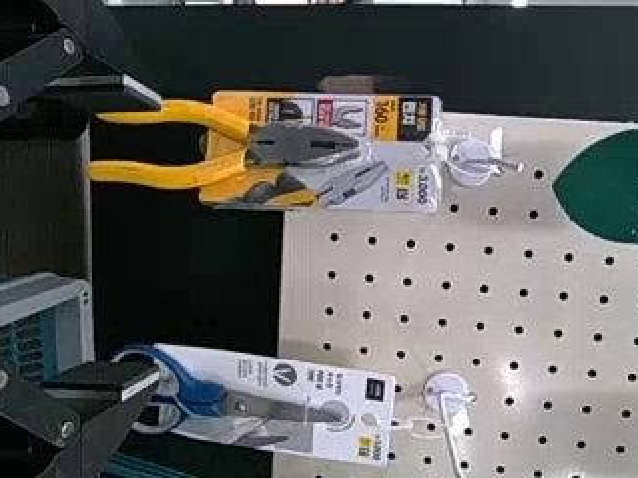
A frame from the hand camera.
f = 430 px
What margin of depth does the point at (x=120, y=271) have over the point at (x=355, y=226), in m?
Approximately 0.071 metres
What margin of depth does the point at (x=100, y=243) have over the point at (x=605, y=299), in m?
Approximately 0.098 metres
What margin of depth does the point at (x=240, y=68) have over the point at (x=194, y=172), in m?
Approximately 0.117 metres
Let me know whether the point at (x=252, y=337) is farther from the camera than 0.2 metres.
Yes
